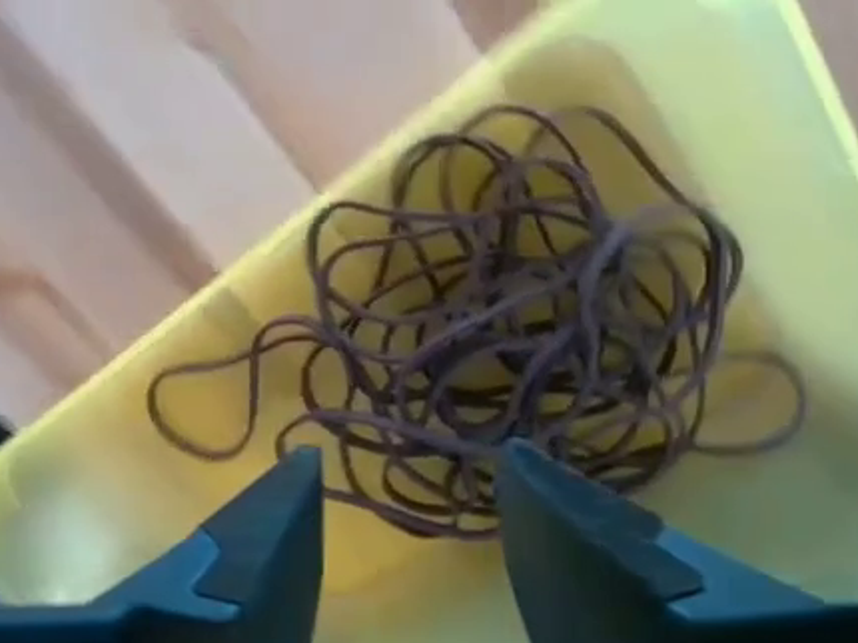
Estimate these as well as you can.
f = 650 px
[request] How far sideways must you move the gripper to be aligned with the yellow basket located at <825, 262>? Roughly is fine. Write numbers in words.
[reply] right by ten centimetres
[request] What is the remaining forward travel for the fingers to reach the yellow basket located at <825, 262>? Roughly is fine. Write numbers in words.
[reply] five centimetres
